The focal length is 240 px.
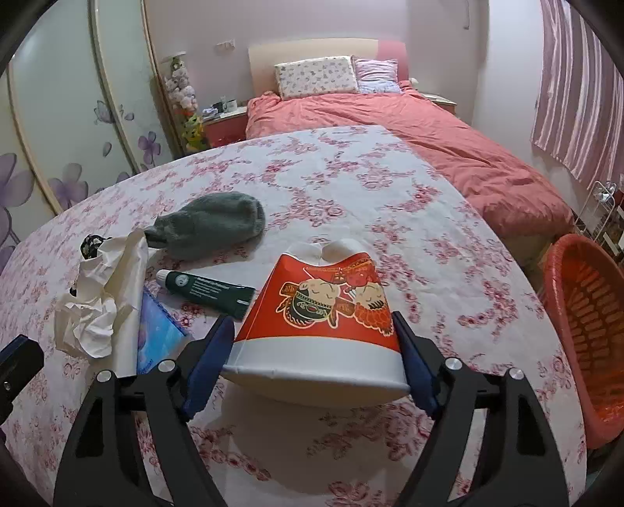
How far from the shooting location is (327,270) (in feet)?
0.369

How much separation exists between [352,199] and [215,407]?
0.196 m

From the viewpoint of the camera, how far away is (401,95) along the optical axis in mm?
1551

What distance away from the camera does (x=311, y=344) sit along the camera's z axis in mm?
80

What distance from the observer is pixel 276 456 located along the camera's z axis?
0.085 m

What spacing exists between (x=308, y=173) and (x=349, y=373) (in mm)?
222

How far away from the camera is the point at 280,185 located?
0.787ft

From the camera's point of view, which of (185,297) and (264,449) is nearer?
(264,449)

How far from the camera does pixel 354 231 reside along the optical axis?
0.185m

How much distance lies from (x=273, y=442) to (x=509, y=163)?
1273mm

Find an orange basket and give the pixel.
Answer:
[585, 323]

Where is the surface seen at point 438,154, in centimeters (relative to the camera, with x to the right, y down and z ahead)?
(51.6, -40.5, 82.1)

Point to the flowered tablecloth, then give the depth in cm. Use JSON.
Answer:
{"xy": [351, 175], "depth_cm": 24.4}

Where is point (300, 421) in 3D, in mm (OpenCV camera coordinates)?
(-6, 83, 98)

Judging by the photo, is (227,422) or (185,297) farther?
(185,297)

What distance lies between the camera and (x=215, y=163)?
30.6 cm

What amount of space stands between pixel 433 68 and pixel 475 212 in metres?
2.653

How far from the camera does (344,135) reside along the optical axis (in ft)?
1.088

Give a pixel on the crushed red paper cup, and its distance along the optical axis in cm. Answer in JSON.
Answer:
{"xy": [332, 307], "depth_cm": 9.4}
